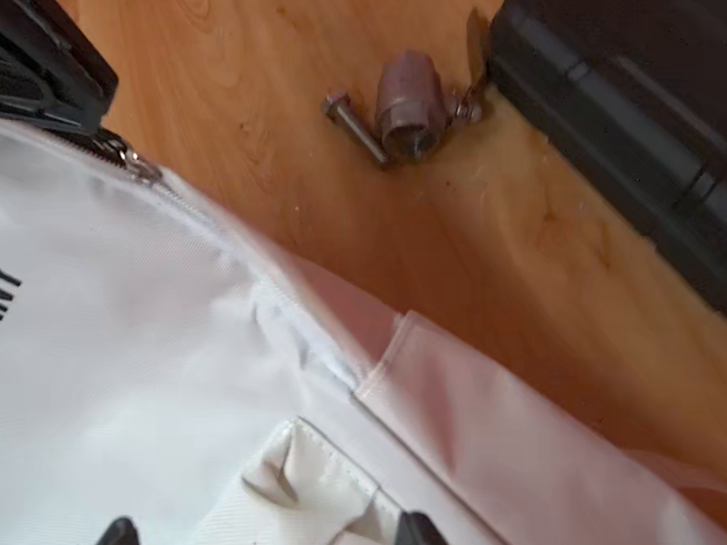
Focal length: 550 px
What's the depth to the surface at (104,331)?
20.9 centimeters.

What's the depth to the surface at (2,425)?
21.4 centimeters.

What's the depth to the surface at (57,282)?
20.0 centimeters.

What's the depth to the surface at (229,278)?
20.5 centimeters.

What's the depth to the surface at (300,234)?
37.0 centimeters.

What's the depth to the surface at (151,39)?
44.1 centimeters.

